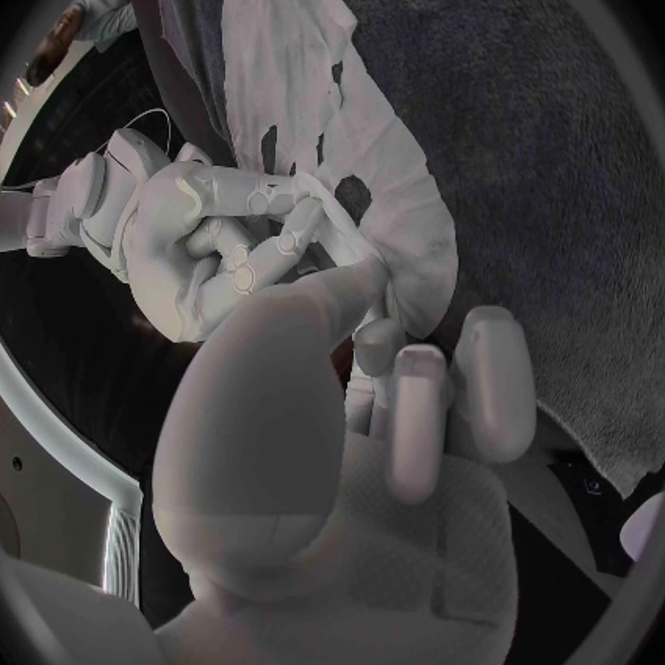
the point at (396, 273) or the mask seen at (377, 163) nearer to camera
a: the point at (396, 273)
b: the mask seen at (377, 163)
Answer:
b: the mask seen at (377, 163)
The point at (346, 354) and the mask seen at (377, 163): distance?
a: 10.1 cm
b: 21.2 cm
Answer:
b: 21.2 cm
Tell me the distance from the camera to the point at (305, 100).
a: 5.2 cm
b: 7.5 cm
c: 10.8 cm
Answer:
b: 7.5 cm
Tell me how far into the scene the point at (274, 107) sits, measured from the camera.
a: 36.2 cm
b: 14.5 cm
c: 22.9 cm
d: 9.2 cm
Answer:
d: 9.2 cm
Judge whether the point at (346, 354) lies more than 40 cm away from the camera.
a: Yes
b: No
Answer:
b: No
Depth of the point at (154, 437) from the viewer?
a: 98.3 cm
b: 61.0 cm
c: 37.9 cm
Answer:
a: 98.3 cm
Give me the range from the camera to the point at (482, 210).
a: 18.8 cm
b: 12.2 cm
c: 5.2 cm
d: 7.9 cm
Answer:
c: 5.2 cm
